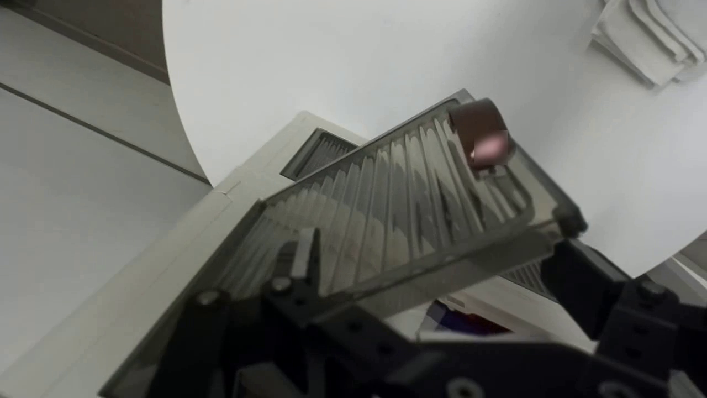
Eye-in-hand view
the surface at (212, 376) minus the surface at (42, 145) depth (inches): -30.9
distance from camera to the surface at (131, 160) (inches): 37.4
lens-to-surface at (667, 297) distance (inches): 4.5
